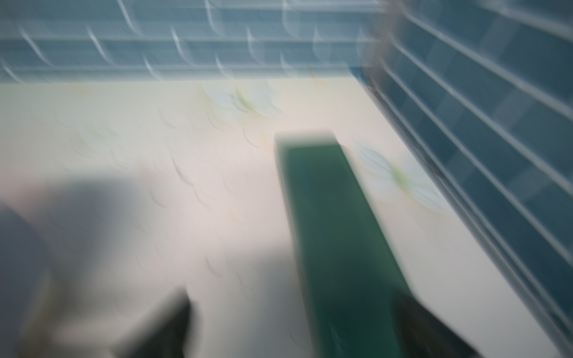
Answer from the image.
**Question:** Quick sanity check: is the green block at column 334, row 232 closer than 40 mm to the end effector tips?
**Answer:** No.

